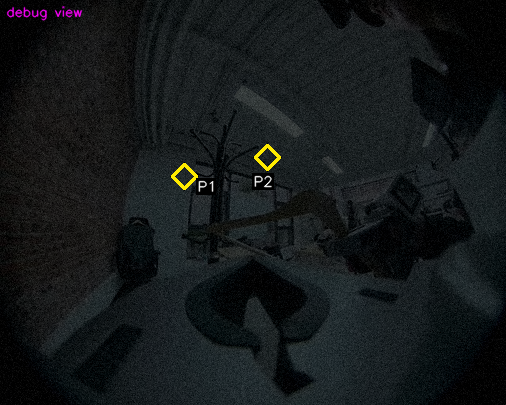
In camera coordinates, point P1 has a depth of 2.1 metres.
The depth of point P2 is 3.0 metres.
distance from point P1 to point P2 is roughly 2.1 metres
